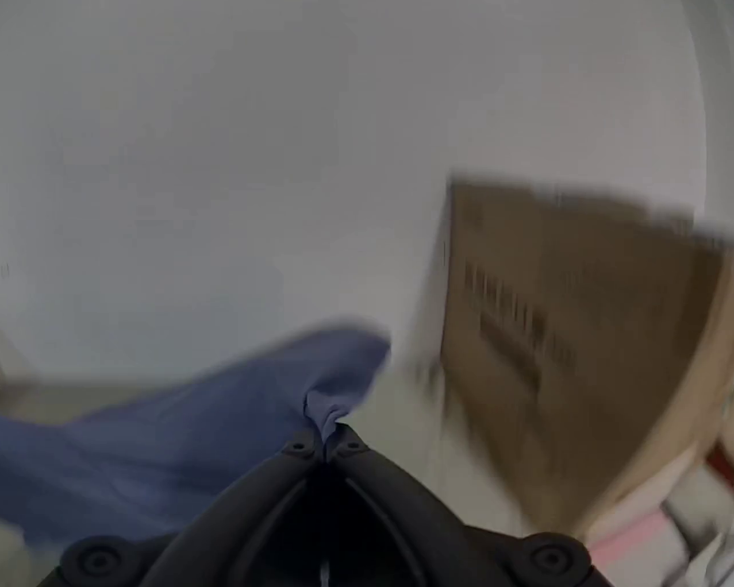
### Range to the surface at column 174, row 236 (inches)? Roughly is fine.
25 in

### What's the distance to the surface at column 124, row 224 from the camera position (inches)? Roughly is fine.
23 in

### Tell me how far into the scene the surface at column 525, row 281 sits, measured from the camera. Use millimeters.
471 mm

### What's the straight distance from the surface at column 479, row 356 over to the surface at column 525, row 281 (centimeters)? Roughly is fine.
22 cm

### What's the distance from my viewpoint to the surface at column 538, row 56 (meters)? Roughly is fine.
0.62 m

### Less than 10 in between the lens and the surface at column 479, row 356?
No

